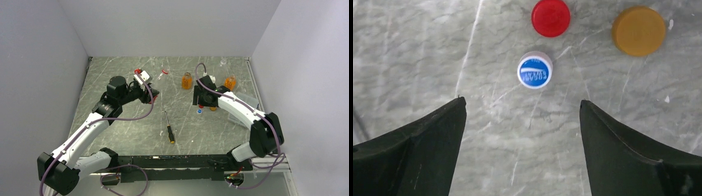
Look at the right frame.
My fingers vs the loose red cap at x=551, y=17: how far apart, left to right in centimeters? 2.1 to the right
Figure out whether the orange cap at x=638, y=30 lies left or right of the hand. right
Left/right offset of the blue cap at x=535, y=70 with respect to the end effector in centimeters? 0.8 to the right
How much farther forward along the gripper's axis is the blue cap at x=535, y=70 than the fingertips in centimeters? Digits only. 5.9
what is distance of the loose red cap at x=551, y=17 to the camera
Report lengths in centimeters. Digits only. 20.7
